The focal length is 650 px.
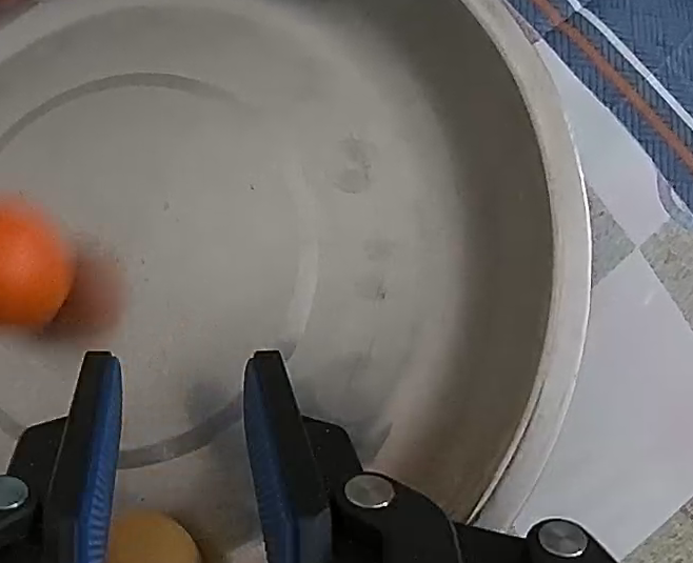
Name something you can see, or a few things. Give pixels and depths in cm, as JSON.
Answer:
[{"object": "metal bowl", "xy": [548, 157], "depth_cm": 13.1}]

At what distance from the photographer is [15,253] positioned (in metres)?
0.139

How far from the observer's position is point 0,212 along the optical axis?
0.142 metres

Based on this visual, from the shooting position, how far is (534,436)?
0.392 ft

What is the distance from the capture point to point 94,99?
0.178 meters

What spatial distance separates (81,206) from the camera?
171mm

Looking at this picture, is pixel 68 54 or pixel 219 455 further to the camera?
pixel 68 54

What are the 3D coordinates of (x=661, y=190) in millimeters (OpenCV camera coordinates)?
(88, -21, 161)

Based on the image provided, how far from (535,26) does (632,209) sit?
0.060 metres

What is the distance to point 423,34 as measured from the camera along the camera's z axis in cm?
15.5

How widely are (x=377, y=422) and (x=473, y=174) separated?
63mm

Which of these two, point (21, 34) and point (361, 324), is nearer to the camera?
point (361, 324)

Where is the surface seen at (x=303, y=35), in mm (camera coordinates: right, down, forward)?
(-10, -70, 174)

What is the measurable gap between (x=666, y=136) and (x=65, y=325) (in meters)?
0.176

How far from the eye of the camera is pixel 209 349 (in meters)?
0.160

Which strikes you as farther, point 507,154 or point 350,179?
point 350,179

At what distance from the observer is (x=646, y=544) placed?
143 millimetres

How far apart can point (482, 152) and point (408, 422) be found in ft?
0.215
